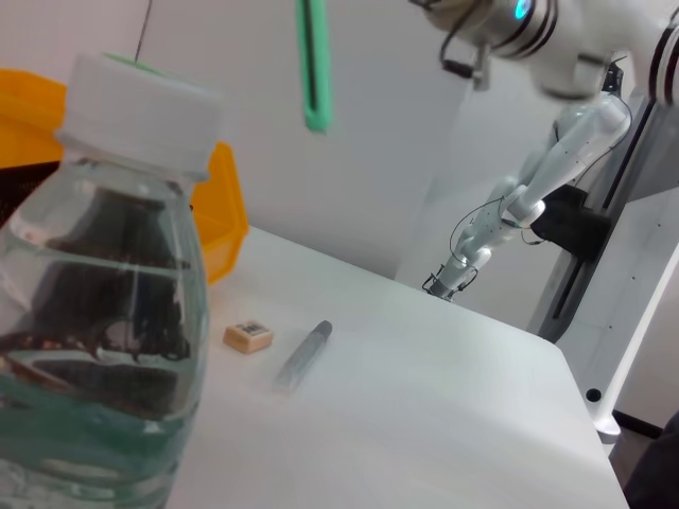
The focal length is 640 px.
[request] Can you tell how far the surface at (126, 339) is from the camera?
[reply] The depth is 0.134 m.
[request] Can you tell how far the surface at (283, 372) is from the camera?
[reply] The depth is 0.437 m.
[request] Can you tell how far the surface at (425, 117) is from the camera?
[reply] The depth is 0.780 m.
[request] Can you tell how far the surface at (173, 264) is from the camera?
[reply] The depth is 0.142 m.
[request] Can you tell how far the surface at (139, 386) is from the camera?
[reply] The depth is 0.137 m.
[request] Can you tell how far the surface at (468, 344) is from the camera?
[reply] The depth is 0.639 m.
